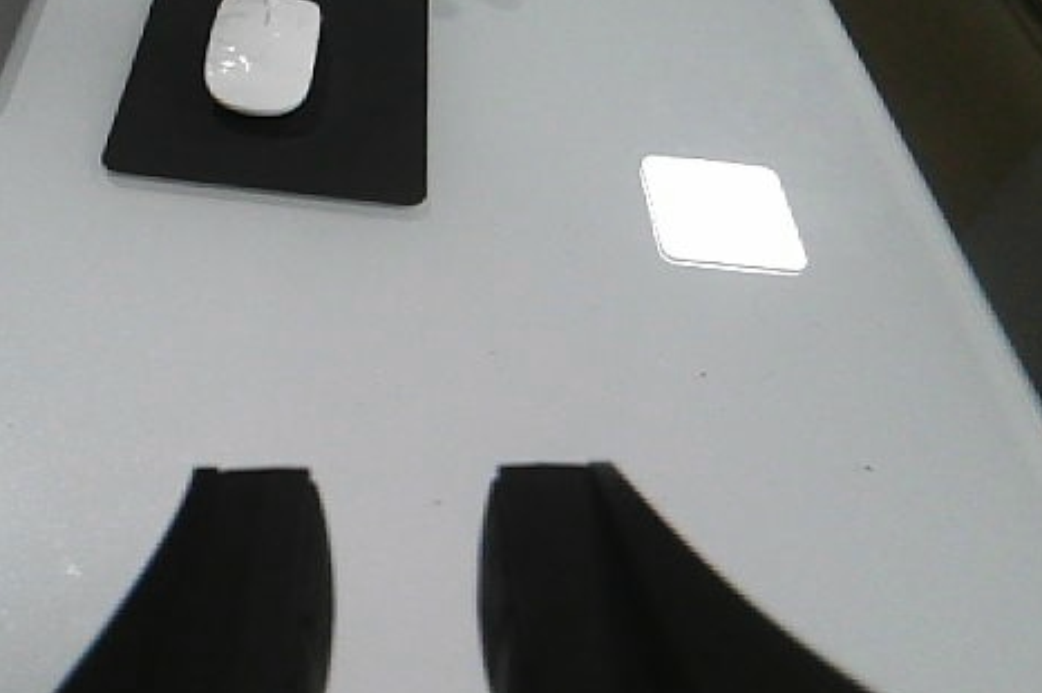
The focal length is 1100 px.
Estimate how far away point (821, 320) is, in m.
0.536
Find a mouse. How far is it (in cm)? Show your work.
Pixel: (260, 59)
Edges: (206, 44), (314, 62)
Span in the image = sqrt((314 - 206)**2 + (62 - 44)**2) = 109 px
Actual span ~ 5.9 cm
Depth = focal length * actual span / span in the image = 1100 * 5.9 / 109 = 59.5 cm
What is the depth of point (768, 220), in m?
0.584
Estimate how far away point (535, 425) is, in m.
0.469
